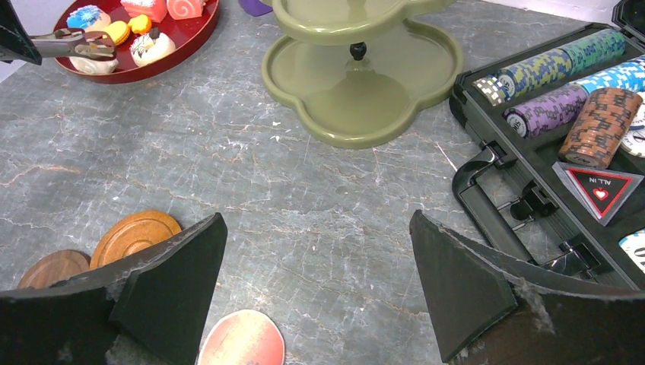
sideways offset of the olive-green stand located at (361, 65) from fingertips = 60 millimeters right
